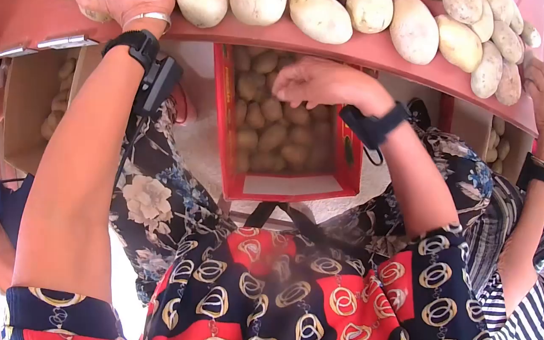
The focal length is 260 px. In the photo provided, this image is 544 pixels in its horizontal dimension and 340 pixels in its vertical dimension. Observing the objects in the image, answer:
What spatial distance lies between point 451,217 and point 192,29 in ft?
1.23

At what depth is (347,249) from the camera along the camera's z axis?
15.33 inches

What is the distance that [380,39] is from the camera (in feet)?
0.88

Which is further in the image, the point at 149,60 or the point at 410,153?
the point at 410,153

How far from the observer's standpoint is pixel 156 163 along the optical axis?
29.2cm

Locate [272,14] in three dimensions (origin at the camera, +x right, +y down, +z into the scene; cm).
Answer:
(0.4, -15.7, 23.1)

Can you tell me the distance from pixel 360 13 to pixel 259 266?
0.30 m

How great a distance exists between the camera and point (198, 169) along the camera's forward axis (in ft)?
2.37

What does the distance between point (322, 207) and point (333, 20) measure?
0.61m

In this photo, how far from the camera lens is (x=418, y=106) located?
0.68m

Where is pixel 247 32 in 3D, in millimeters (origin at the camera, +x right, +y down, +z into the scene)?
(-24, -156, 266)

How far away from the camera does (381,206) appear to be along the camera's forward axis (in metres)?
0.39

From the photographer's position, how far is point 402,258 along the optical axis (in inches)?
10.29

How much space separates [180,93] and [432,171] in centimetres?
56.6

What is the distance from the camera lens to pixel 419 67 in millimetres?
284

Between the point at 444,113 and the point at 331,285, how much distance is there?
2.405 ft

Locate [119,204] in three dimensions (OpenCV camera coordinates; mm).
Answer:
(-179, 42, 270)

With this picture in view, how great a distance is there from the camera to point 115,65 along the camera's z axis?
0.17 meters

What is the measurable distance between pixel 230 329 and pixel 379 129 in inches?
9.85
